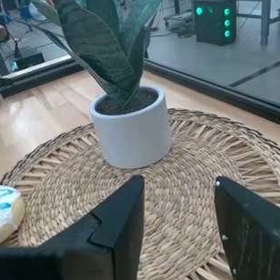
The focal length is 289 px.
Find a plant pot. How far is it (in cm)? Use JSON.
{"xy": [131, 126], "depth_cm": 33.4}
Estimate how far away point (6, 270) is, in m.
0.033
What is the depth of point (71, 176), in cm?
37.7
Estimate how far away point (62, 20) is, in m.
0.255
